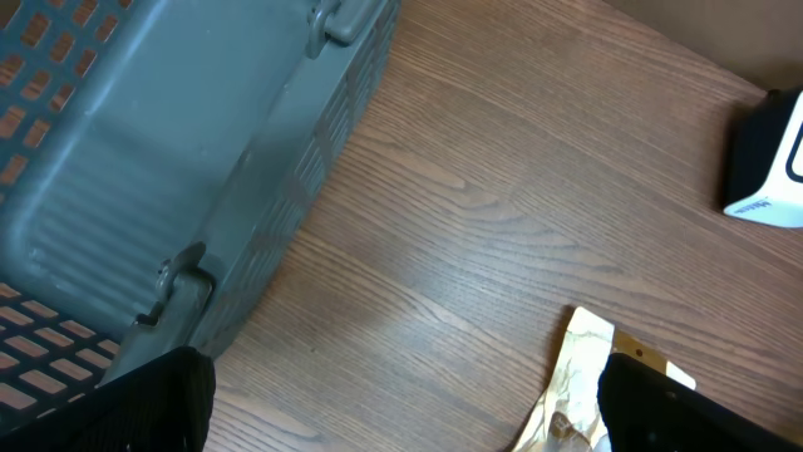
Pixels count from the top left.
Tell me whether the grey perforated plastic basket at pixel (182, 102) sits left of the fingers.
[A] Yes
[B] No
-> [A] Yes
How far in front of the tool tip does the grey perforated plastic basket sit along the tool axis, ignoring sideways offset?
[A] 34.3 centimetres
[B] 67.7 centimetres
-> [A] 34.3 centimetres
in gripper frame, up/down to the grey perforated plastic basket? Answer in centimeters.
-> up by 0.7 centimetres
